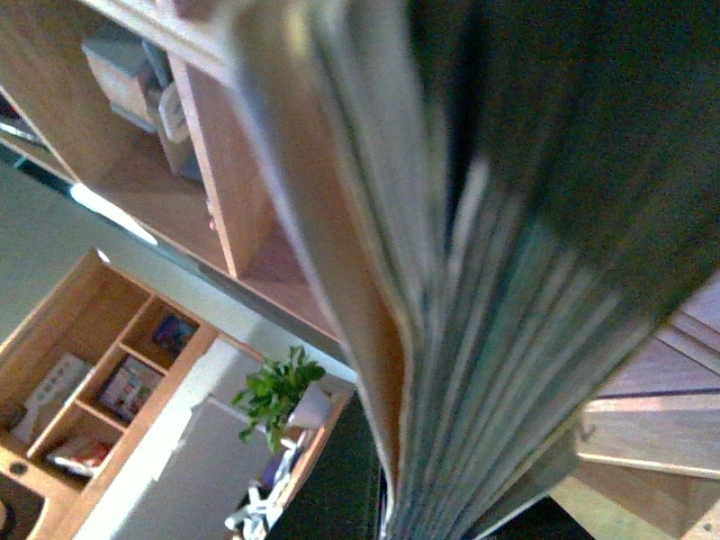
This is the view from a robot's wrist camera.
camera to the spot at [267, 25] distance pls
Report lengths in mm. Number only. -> 82
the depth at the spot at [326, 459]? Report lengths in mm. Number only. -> 70
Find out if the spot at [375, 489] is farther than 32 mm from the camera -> yes
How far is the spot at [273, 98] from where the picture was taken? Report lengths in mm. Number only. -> 82
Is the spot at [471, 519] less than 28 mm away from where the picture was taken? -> no
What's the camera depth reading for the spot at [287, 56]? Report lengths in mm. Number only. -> 81
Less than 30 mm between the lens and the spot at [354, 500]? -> no
